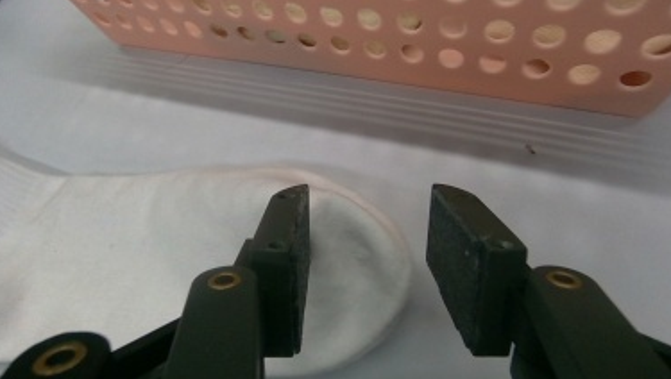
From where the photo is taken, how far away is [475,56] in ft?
0.47

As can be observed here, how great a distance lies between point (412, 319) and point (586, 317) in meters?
0.08

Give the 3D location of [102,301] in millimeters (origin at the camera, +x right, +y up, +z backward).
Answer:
(-98, -47, -162)

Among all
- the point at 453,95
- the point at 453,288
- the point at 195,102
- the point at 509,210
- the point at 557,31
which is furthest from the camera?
the point at 195,102

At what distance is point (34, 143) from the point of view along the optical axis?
21.0 cm

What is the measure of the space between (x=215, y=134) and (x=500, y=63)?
12.8 centimetres

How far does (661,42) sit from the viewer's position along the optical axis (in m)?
0.11

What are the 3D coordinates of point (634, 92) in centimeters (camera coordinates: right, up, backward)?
(10.4, 3.4, -13.4)

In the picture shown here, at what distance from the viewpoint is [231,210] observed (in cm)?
15.9

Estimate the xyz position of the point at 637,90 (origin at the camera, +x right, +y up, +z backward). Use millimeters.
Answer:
(104, 34, -133)

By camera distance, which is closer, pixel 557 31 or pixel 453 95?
pixel 557 31

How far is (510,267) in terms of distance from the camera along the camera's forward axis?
7.3cm

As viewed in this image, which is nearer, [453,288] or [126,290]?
[453,288]

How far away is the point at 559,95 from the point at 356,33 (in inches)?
3.20

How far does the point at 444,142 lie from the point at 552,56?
0.158 feet

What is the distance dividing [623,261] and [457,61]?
0.09 m

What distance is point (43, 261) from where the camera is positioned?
17.7cm

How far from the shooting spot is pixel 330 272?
131mm

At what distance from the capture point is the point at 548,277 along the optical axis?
7.1cm

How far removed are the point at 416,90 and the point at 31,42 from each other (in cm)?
24.8

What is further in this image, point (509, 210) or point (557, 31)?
point (509, 210)

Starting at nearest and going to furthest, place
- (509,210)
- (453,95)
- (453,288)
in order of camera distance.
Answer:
(453,288) < (509,210) < (453,95)

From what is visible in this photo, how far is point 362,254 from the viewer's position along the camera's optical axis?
5.10 inches
